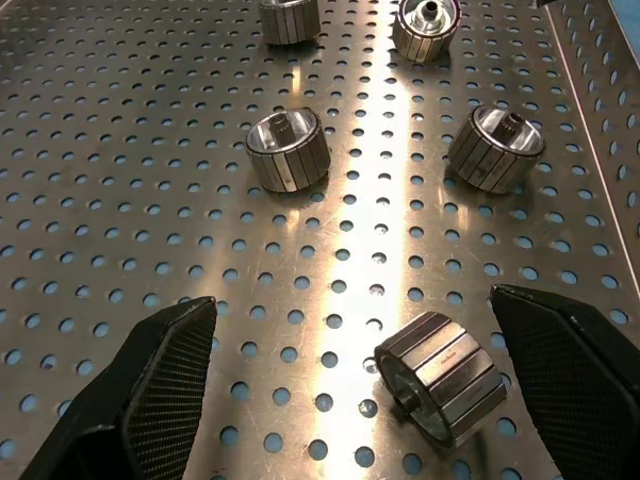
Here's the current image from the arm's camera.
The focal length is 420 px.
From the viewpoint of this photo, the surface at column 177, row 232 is 18.6 cm away.
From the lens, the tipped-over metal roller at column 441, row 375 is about 11.3 cm away.
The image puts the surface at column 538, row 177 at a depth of 20.0 cm.
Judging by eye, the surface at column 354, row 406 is 14.1 cm from the camera.
